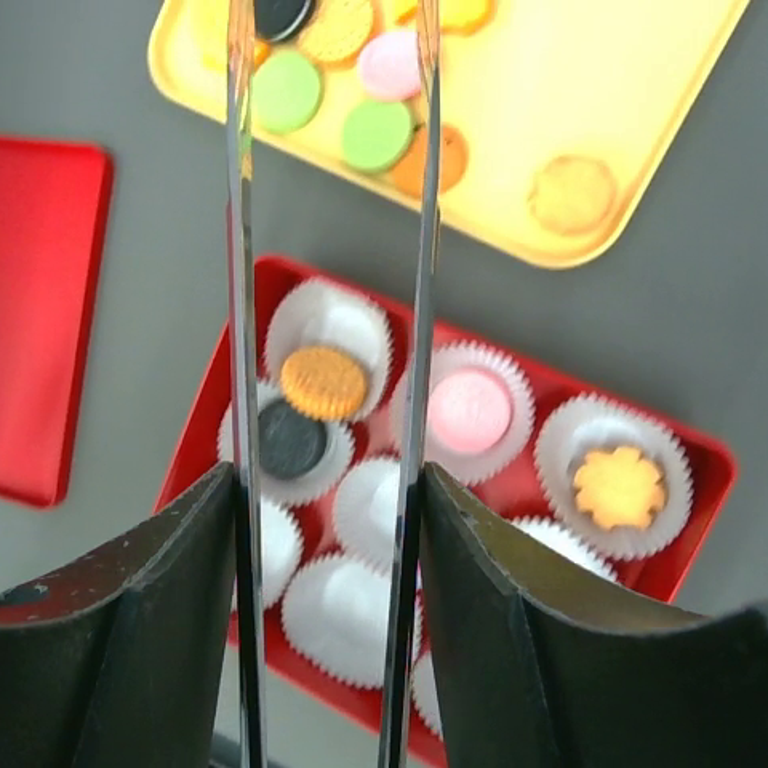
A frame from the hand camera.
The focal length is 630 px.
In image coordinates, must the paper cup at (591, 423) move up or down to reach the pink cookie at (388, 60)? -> up
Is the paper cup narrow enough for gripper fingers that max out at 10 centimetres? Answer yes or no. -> yes
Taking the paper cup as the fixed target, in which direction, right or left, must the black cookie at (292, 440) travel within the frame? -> right
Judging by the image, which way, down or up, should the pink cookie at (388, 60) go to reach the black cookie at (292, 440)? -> down
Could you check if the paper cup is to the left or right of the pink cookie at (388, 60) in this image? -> right
